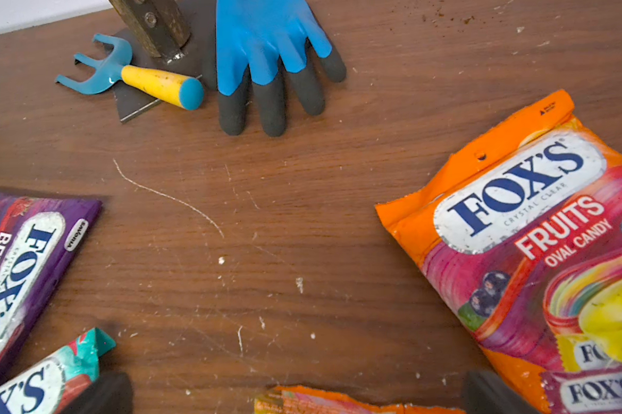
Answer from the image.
Looking at the image, does the yellow handle at pixel (174, 87) sit to the right of the end effector? Write 1 for yes and 0 for no. Answer: 0
Shift the hand to face the blue glove at pixel (266, 25): how much over and up or down? No need to be exact. Reply in plain English. Answer: Needs 2 cm to the left and 7 cm up to point at the blue glove at pixel (266, 25).
Along the line the hand is pointing, how far ahead of the fingertips does the yellow handle at pixel (174, 87) lie? No need to be exact. Tell me briefly. Answer: Roughly 24 cm ahead of the tips.
remaining fingertip advance to the blue glove at pixel (266, 25)? No need to be exact. Tell me briefly. Answer: Roughly 29 cm.
